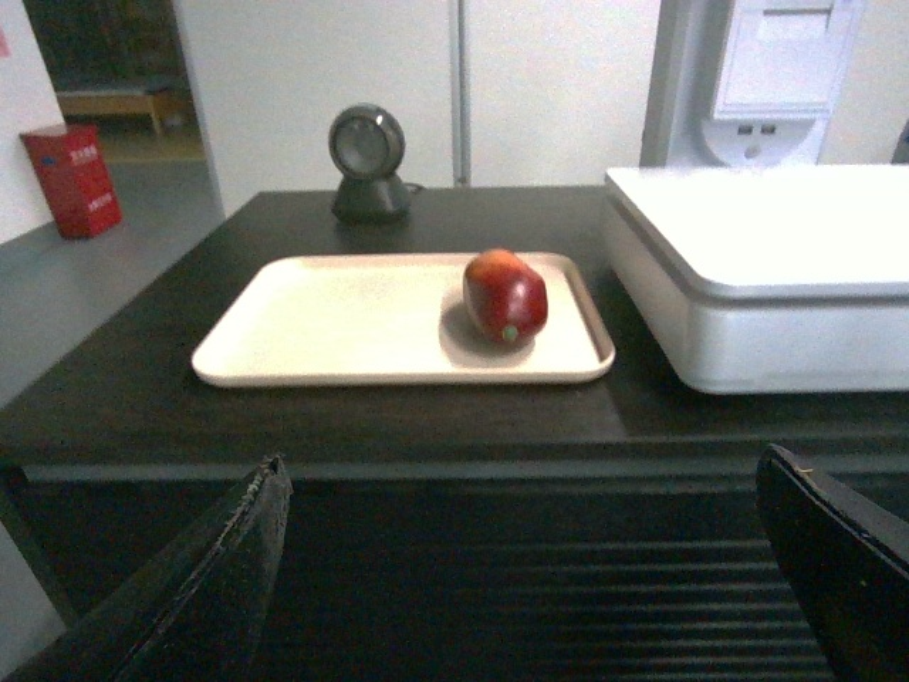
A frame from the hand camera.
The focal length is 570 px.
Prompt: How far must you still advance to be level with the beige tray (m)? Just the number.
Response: 0.351

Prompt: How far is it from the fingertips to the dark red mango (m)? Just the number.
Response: 0.309

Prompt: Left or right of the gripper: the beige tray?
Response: left

